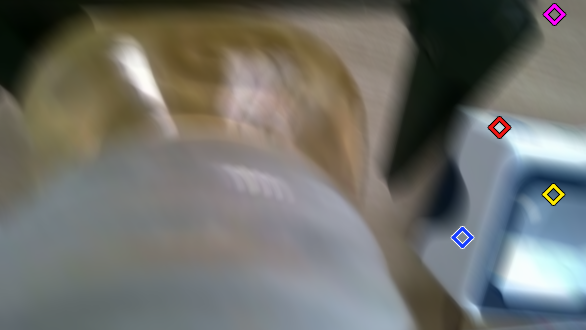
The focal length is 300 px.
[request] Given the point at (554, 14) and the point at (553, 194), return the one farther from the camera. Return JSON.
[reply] {"answer": "point at (554, 14)"}
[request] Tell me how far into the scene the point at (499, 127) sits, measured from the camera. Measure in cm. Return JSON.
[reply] {"answer_cm": 18.4}
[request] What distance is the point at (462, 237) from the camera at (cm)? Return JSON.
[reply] {"answer_cm": 18.6}
